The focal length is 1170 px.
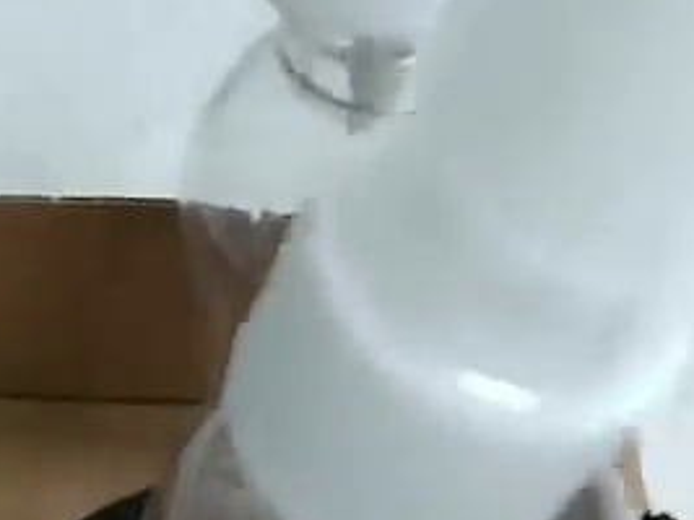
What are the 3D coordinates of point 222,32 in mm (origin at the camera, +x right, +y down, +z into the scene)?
(-30, -53, 285)

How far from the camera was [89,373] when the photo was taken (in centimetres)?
20.2

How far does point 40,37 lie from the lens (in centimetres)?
28.3

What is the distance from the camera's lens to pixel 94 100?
0.268m

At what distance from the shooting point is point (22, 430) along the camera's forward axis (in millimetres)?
205

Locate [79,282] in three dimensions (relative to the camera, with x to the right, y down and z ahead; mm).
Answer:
(-42, 3, 183)

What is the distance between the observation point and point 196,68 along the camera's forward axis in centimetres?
27.6

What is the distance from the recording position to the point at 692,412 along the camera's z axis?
0.218m

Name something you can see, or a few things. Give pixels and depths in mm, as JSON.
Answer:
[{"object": "box", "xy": [16, 289], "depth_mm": 185}]

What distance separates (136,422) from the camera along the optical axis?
0.677ft

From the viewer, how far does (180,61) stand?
0.912 ft
